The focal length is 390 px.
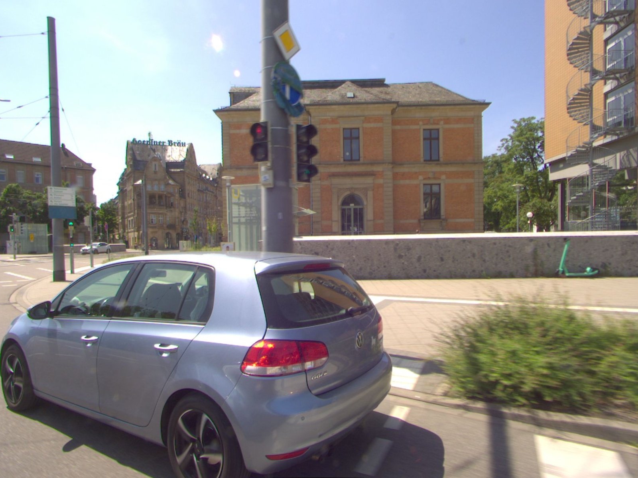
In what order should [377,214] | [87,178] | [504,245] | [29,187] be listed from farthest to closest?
[87,178]
[29,187]
[377,214]
[504,245]

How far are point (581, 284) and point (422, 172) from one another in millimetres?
20414

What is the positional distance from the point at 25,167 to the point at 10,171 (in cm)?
244

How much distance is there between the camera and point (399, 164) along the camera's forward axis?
30107 mm

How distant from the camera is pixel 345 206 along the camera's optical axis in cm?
3555

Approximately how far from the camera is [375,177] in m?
29.2

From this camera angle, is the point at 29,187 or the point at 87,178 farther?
the point at 87,178

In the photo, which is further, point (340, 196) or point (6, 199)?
point (6, 199)

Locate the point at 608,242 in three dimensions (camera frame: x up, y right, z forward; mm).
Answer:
(-111, 8596, 11689)

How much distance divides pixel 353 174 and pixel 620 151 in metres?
18.3

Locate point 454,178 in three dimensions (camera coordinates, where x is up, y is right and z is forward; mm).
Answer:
(4449, 10342, 29994)

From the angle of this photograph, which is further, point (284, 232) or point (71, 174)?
point (71, 174)

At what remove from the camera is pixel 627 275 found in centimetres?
1163

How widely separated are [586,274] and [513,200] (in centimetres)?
5078

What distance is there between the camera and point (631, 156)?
26.1m

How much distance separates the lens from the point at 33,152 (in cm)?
7302

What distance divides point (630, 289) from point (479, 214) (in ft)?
69.4

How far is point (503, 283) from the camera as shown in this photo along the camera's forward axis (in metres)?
11.1

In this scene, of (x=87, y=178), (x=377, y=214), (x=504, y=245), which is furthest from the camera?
(x=87, y=178)

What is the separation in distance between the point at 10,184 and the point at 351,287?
77454 millimetres

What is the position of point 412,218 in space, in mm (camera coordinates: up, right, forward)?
(1489, 7171, 30058)

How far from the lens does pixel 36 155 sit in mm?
72885

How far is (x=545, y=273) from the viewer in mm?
11954
